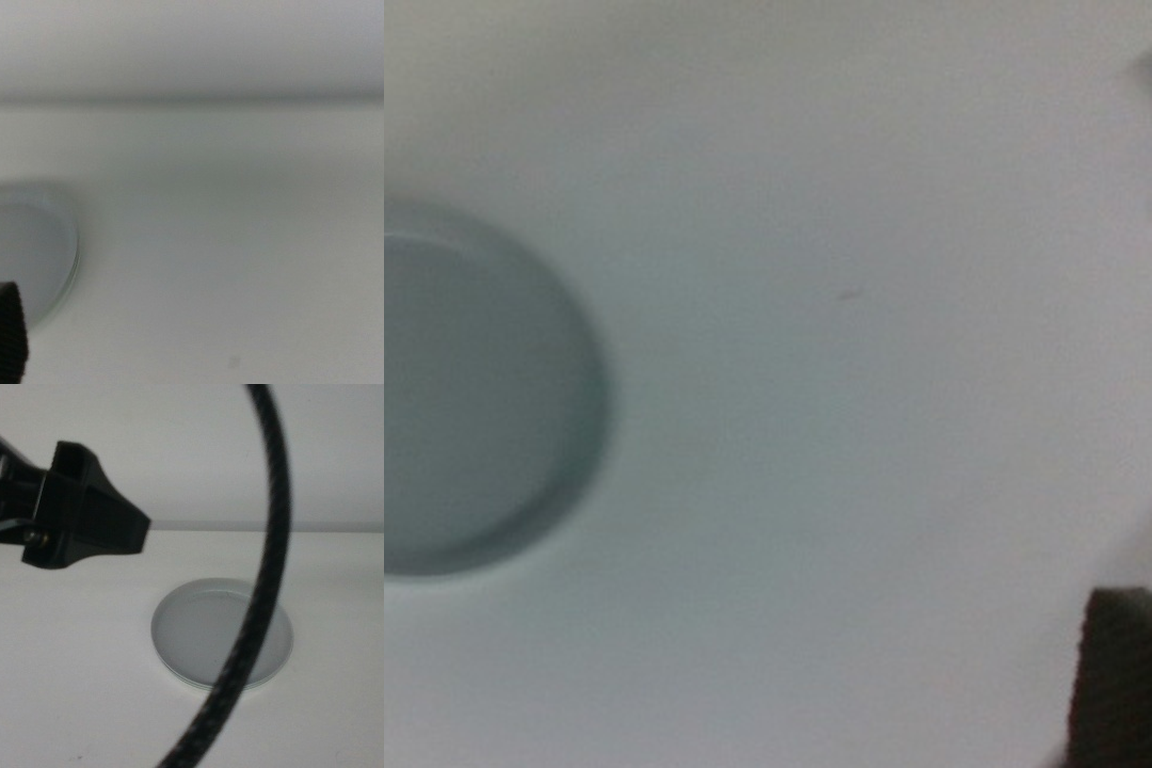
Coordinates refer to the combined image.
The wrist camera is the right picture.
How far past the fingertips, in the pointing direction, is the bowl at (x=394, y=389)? About 35.9 cm.
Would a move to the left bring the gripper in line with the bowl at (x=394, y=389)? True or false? True.
